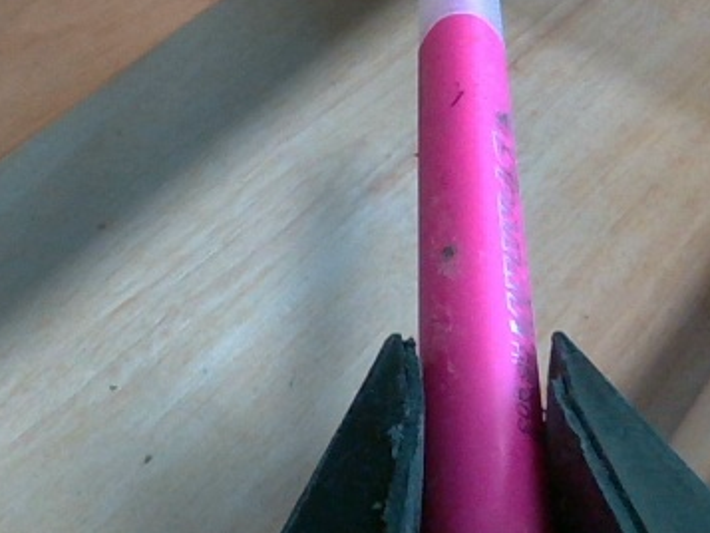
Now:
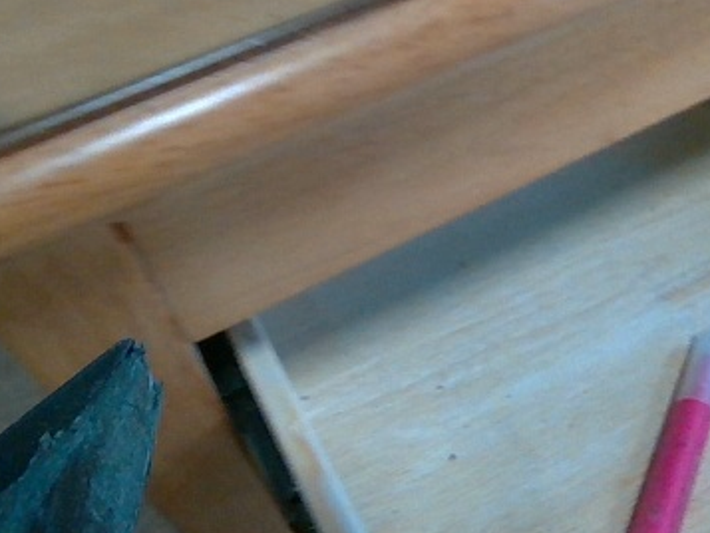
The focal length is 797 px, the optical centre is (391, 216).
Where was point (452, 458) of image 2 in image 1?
[148, 477]
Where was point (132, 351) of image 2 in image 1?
on the gripper
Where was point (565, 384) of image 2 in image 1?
[275, 333]
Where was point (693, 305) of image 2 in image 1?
[406, 190]
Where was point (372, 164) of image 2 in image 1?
out of view
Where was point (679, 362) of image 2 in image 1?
[404, 265]
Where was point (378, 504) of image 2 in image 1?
out of view
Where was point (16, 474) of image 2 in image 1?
on the gripper
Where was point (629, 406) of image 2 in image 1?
[357, 337]
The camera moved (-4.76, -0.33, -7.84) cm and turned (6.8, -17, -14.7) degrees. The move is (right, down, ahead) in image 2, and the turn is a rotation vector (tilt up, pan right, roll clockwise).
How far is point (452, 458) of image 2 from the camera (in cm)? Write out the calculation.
In image 1: (148, 477)
Lens distortion: small
Without the rotation = (148, 477) rotated by (-6.8, 17, 14.7) degrees = (316, 527)
Shift in x = 316 - 452 = -136 px
Pixels from centre = 316 - 391 = -75 px
Depth = (focal length * move right - pixels from centre * move ahead) / shift = (797 * (-4.76) - (-75) * (-7.84)) / (-136) = (-3793.72 - 588) / (-136) = -4381.72 / (-136) = 32.2 cm
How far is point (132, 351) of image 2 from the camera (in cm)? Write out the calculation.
In image 1: it moves with the camera, so can't triangulate
Estimated depth: about 9.4 cm
